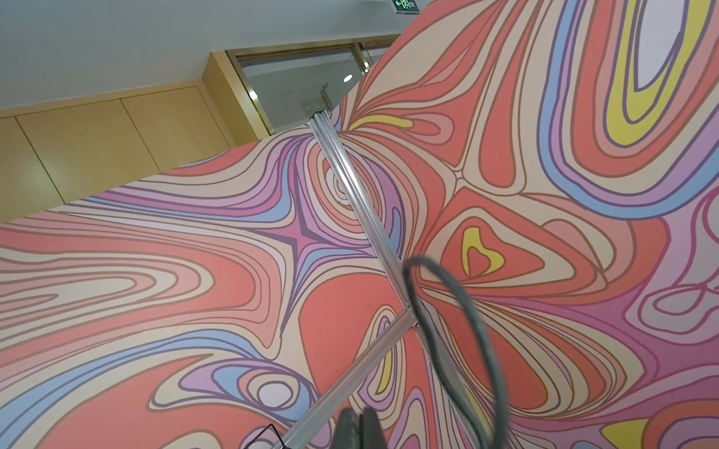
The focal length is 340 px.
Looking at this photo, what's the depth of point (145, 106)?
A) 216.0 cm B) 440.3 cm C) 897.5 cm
A
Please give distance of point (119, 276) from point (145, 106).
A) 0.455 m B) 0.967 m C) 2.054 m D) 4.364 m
C
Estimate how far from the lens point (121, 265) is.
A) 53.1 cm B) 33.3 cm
A
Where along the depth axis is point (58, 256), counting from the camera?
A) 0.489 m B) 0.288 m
A
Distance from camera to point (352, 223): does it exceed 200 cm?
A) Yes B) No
B
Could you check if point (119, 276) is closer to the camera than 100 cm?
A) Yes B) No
A
